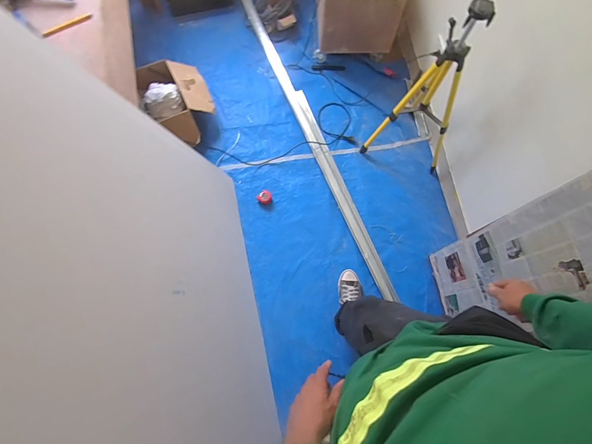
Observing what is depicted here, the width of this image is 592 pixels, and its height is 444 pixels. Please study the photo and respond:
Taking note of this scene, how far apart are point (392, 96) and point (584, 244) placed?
122.9 centimetres

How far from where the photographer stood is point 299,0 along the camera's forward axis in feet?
5.888

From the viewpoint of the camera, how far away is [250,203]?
152.3 cm

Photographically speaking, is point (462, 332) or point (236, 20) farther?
point (236, 20)

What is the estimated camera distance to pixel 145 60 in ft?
5.684

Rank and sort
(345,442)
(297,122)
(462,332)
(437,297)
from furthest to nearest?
(297,122)
(437,297)
(462,332)
(345,442)

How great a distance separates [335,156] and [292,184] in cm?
27.6

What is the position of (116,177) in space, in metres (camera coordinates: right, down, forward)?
(-0.510, -0.127, 0.891)

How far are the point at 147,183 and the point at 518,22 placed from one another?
1350 millimetres

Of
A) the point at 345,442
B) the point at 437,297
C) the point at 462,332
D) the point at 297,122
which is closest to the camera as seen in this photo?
the point at 345,442

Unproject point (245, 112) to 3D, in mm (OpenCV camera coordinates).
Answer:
(-272, -590, 1698)

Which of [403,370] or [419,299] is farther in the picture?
[419,299]

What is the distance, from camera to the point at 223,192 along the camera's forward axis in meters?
1.418

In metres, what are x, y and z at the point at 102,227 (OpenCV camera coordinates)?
(-0.505, 0.013, 0.818)

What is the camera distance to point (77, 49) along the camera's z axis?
0.870 m

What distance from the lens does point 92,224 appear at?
0.794 meters

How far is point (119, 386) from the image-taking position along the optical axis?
74.7 cm

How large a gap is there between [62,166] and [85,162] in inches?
2.61

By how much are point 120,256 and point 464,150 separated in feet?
4.531

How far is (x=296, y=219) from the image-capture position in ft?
4.950

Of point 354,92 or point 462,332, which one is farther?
point 354,92

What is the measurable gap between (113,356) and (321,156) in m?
1.172

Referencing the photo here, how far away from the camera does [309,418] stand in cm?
50.3
